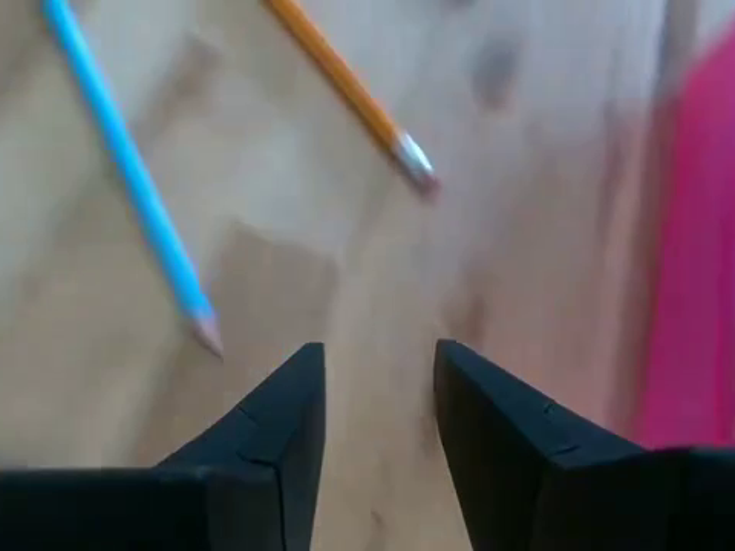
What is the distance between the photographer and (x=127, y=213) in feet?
0.512

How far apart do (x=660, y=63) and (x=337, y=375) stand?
20.0cm

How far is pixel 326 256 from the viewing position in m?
0.163

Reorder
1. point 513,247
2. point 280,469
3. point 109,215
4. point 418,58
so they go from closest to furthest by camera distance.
1. point 280,469
2. point 109,215
3. point 513,247
4. point 418,58

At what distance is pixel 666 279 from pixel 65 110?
0.219m

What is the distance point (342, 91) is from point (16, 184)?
0.385 feet

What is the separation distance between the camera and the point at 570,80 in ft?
0.698

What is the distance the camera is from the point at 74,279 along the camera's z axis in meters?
0.145

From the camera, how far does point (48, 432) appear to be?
0.129 metres

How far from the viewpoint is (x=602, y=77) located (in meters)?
0.217

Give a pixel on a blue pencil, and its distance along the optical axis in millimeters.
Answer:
(127, 173), 159 millimeters

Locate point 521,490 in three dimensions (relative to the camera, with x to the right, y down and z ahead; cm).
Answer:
(2.0, 2.8, 6.7)

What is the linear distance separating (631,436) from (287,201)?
0.437 ft

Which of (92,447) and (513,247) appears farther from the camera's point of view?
(513,247)

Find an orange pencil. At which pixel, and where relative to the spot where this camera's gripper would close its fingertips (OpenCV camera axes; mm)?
[342,89], offset (-13, -89, 79)

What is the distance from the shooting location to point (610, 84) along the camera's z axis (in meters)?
0.216

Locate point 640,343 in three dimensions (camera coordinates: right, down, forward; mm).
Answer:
(91, 23, 172)

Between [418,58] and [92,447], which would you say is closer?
[92,447]

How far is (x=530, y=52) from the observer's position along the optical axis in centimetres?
21.5
